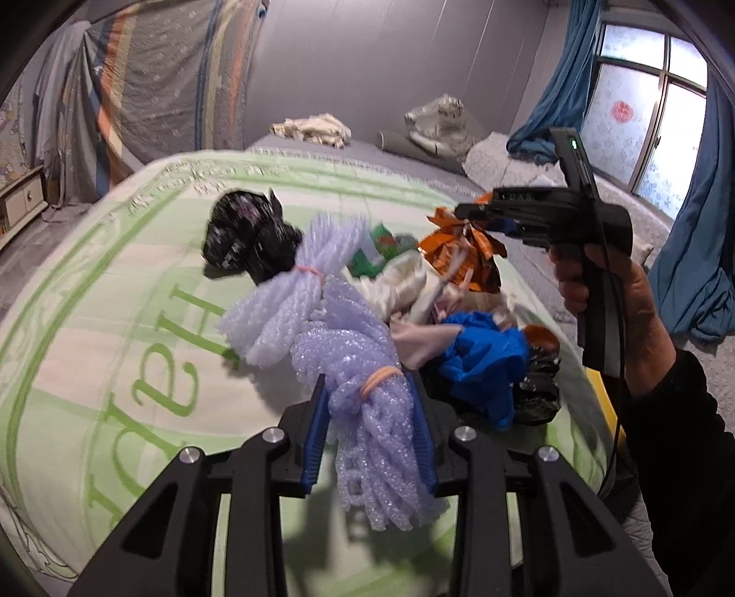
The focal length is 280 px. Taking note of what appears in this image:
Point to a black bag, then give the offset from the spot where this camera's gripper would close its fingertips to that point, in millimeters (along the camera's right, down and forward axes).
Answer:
(248,239), offset (-114, -104, 116)

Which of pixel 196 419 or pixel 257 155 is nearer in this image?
pixel 196 419

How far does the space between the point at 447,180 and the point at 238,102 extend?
148.0cm

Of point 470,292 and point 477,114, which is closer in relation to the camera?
point 470,292

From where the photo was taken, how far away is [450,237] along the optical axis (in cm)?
27.3

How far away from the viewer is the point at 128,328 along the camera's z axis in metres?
0.164

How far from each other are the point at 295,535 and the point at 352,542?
0.029m

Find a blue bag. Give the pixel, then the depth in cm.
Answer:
[483,363], 14.8 cm

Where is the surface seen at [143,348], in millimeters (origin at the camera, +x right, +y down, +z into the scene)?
(-164, 27, 157)

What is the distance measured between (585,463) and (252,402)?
0.273 meters

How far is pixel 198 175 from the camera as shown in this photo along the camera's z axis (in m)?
0.398

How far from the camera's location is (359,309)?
0.139 m

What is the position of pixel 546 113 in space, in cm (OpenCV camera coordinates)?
(118.8, -132.8, 124.2)

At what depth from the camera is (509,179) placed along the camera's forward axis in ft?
5.089

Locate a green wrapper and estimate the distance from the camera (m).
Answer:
[381, 239], 0.236 m

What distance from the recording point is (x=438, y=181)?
4.816ft

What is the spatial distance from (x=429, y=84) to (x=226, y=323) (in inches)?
97.34

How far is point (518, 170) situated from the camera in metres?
1.498

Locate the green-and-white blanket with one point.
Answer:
(115, 322)

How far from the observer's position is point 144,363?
150 mm

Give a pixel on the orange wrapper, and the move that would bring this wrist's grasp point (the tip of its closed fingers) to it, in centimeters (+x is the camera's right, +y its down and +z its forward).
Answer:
[464,257], offset (9.2, -8.7, 12.4)

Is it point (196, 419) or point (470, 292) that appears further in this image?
point (470, 292)
